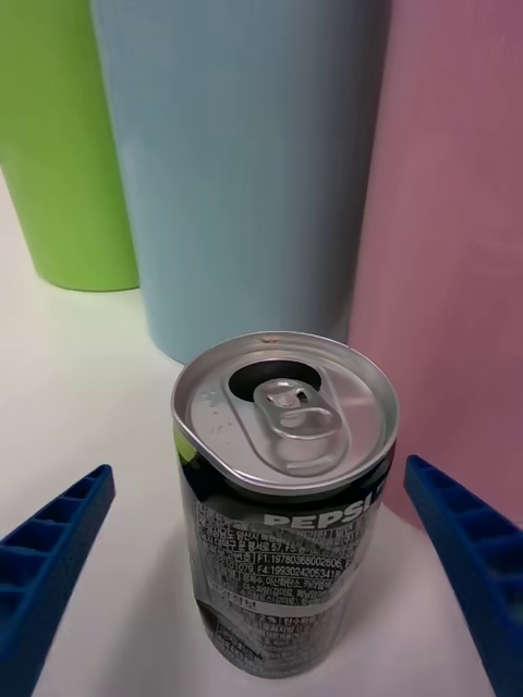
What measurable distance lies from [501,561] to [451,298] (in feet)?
0.239

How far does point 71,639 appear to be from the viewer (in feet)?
0.485

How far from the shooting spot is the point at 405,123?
0.127 m

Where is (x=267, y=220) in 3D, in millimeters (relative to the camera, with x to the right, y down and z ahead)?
(5, -63, 206)

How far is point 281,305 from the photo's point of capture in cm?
23.9

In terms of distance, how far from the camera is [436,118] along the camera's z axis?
11.6cm

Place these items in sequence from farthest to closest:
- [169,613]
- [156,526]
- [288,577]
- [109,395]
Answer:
[109,395], [156,526], [169,613], [288,577]

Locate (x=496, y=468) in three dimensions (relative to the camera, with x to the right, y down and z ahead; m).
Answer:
(0.083, 0.041, 0.148)

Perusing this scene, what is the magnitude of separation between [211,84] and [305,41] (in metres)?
0.039

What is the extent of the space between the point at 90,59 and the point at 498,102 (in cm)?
25.0

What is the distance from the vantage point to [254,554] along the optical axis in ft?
0.321

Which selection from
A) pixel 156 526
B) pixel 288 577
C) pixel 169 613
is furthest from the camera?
pixel 156 526

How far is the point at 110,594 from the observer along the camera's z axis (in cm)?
16.1

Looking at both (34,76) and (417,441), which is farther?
(34,76)

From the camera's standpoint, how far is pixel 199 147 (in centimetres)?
18.7

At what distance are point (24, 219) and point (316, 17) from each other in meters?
0.270

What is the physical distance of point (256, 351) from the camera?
0.374 ft

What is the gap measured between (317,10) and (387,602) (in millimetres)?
224

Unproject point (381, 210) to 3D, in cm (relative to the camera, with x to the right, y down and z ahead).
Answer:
(4.4, -4.9, 15.0)

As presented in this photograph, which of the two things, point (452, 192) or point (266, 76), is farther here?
point (266, 76)

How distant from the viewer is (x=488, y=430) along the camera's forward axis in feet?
0.465

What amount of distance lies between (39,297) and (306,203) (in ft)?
0.801

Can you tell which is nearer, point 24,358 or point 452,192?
point 452,192
